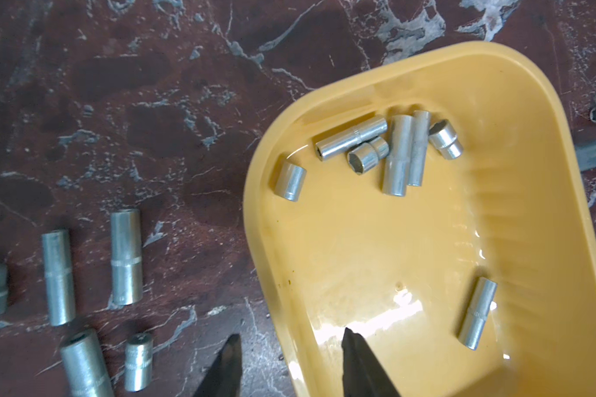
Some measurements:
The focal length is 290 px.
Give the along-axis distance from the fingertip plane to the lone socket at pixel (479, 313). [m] 0.078 m
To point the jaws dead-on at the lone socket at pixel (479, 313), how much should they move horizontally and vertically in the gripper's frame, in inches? 5.0 in to the right and 3.1 in down
